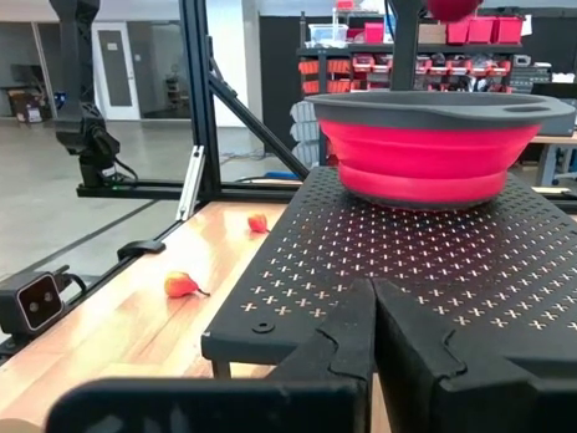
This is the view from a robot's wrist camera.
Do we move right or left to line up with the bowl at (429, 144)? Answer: right
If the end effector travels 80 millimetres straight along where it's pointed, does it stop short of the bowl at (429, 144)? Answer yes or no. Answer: yes
